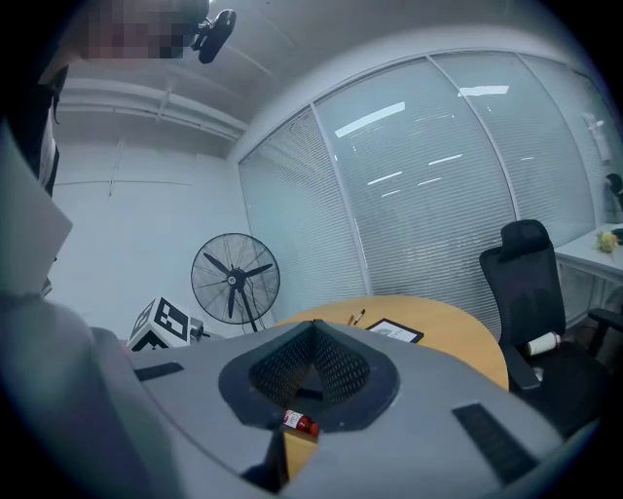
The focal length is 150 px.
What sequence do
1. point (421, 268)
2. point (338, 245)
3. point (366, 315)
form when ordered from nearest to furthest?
1. point (366, 315)
2. point (421, 268)
3. point (338, 245)

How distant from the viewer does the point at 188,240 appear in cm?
116.1

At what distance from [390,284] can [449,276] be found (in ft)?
1.22

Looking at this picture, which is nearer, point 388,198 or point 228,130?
point 388,198

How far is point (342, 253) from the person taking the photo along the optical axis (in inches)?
40.87

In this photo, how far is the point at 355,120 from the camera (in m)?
0.85

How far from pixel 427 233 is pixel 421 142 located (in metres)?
0.57

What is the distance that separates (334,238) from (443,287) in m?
0.80

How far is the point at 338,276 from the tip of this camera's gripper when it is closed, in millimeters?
995

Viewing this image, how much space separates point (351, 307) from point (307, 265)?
510 millimetres

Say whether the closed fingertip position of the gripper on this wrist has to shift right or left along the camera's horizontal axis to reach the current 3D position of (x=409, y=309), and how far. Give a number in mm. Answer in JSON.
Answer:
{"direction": "right", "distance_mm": 468}

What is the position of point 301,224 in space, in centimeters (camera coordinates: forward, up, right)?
(117.9, 19.0, -9.2)

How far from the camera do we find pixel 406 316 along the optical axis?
0.56 m

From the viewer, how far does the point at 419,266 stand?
78.8 cm

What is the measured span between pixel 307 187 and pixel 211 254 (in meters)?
0.95

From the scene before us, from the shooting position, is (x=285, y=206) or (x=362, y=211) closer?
(x=362, y=211)

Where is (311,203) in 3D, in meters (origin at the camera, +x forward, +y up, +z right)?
(1.114, 0.348, -0.013)

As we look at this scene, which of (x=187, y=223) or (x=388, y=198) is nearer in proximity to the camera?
(x=388, y=198)

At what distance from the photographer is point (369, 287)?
96.1 cm

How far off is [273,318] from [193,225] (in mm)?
1263

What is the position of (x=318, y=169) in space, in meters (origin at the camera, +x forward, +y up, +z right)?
(1.049, 0.605, 0.047)

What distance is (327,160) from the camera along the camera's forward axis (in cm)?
100.7

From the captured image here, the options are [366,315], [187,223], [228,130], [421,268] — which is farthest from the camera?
[228,130]

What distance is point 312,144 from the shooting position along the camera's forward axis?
104.6 centimetres

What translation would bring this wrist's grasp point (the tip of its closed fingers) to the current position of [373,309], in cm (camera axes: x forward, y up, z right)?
(61.2, -27.3, 32.9)

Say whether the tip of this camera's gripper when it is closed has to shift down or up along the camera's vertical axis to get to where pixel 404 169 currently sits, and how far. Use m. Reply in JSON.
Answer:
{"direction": "up", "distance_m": 0.540}

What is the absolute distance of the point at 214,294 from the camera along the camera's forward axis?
105.7 cm
